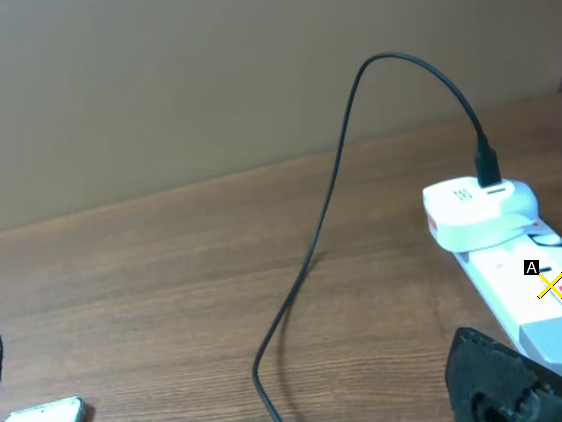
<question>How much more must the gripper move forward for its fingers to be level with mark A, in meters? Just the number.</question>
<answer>0.156</answer>
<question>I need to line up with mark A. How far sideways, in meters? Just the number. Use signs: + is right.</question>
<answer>+0.197</answer>
